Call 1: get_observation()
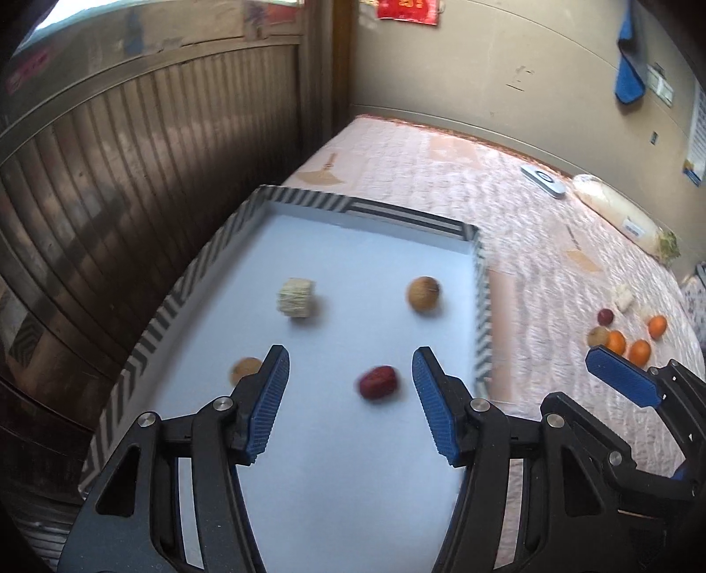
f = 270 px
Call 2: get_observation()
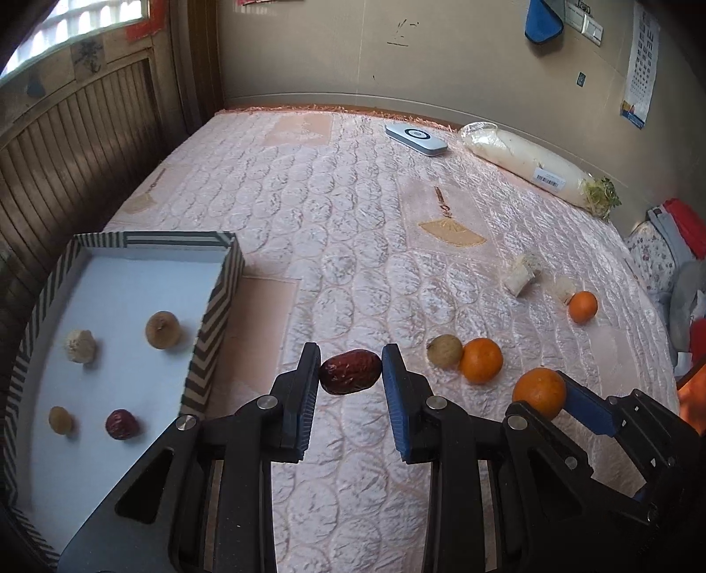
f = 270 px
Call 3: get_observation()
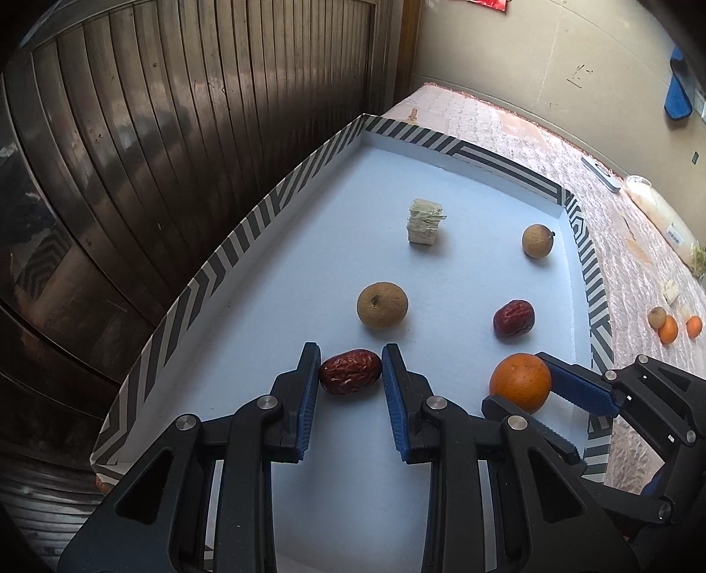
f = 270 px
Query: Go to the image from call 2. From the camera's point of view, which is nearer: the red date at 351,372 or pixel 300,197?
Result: The red date at 351,372.
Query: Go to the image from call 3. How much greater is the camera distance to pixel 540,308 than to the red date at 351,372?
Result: ~4.1 centimetres.
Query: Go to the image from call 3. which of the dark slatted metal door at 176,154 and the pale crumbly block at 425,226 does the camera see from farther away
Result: The dark slatted metal door.
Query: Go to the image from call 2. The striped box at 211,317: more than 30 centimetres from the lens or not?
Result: No.
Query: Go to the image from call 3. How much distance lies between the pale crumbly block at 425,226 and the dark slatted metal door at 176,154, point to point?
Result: ~21.7 centimetres.
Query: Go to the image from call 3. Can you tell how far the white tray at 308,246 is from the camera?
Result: ~16.9 centimetres.
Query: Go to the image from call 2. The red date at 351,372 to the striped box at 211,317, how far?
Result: ~9.9 centimetres.
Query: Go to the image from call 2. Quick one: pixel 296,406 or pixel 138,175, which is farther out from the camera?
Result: Pixel 138,175.
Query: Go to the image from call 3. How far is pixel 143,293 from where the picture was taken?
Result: ~20.1 centimetres.
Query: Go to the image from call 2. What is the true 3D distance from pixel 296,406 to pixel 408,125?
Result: ~45.2 centimetres.
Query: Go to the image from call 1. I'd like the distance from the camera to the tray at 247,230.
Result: ~25.0 centimetres.
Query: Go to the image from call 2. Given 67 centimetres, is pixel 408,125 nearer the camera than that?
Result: Yes.
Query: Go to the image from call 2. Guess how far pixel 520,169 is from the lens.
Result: ~34.5 centimetres.
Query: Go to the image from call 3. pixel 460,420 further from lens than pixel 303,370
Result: No.
